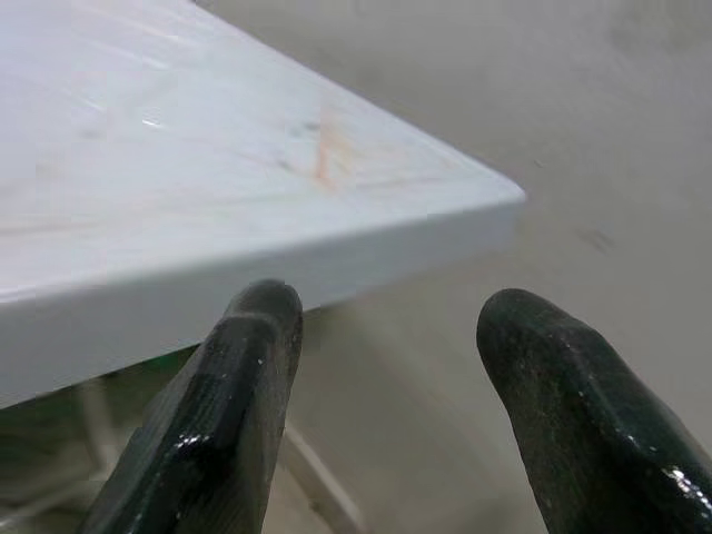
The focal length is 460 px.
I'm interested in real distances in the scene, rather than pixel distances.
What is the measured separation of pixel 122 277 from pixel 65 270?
0.055ft

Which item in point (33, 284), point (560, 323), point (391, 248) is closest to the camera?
point (560, 323)

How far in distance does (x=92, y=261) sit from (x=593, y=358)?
0.492 feet

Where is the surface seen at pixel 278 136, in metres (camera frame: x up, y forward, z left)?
(0.086, 0.299, 0.054)

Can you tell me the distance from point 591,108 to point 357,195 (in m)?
0.281

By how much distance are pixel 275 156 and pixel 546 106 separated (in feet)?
0.974

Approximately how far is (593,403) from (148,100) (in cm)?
30.8

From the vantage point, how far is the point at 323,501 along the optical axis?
86.3 centimetres

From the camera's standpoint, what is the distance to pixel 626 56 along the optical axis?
0.380 metres

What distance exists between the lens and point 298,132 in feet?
1.035

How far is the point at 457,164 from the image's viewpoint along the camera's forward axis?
1.177 feet

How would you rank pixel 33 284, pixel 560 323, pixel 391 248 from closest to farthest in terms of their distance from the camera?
pixel 560 323 < pixel 33 284 < pixel 391 248

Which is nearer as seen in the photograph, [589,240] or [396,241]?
[396,241]

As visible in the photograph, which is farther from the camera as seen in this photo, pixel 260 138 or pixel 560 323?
pixel 260 138

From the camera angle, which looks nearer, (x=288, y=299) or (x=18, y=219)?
(x=288, y=299)

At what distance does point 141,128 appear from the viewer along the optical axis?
0.253 meters

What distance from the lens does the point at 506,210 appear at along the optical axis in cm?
33.4

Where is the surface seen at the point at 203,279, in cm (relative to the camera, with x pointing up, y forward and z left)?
(-0.5, 17.0, 5.9)

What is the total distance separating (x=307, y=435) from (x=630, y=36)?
79.2cm

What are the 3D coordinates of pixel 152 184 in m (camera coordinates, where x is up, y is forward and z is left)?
(0.037, 0.205, 0.094)

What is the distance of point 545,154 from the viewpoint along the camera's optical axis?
17.54 inches

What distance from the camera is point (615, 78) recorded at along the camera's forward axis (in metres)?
0.390

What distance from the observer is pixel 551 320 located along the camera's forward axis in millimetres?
80
